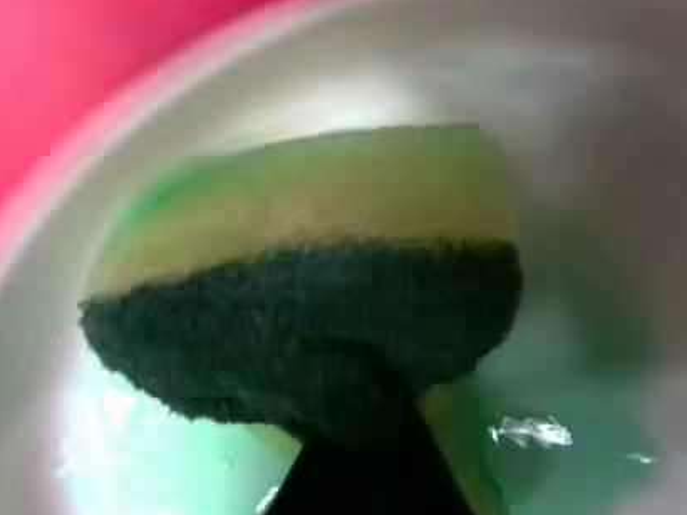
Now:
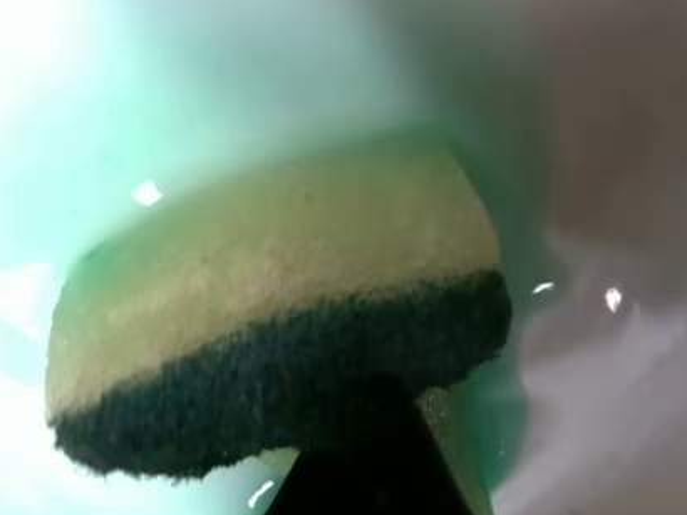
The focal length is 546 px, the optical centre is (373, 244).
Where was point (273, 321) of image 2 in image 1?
moved
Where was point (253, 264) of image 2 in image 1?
moved
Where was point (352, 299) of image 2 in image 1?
moved
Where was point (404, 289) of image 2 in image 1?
moved
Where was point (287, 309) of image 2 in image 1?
moved
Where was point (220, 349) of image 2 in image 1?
moved
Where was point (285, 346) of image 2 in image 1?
moved
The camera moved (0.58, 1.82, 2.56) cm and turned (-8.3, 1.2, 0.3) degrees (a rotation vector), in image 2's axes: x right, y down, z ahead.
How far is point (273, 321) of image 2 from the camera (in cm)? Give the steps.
In image 1: it moved, so can't triangulate
Depth ≈ 7.3 cm
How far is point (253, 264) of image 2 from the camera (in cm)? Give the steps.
In image 1: it moved, so can't triangulate
Depth ≈ 7.2 cm
